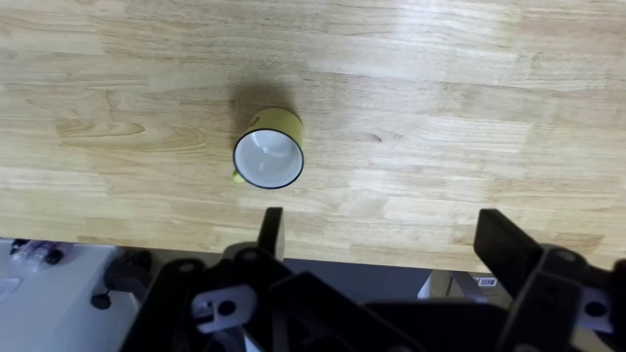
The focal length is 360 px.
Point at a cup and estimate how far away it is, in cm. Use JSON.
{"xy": [268, 157], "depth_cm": 56.0}
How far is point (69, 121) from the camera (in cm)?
56.1
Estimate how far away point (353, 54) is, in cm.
48.6
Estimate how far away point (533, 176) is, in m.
0.582
